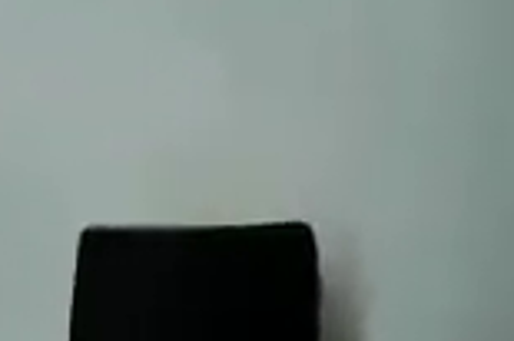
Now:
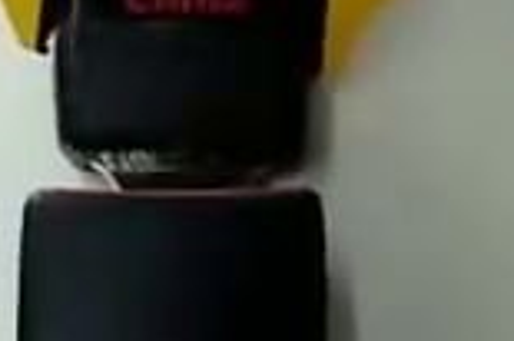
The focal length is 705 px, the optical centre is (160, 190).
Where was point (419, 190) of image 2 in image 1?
[460, 253]
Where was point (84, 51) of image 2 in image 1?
moved
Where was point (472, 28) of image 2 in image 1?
out of view
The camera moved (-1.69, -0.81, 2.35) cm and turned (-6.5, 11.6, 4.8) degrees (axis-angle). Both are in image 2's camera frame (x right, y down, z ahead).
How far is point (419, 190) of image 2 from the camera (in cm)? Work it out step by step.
Match in image 1: (460, 253)
Lens distortion: too large to triangulate
Depth by eye ≈ 14.3 cm
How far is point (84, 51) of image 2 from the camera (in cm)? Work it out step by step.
Match in image 1: it moved, so can't triangulate
Depth by eye ≈ 12.9 cm
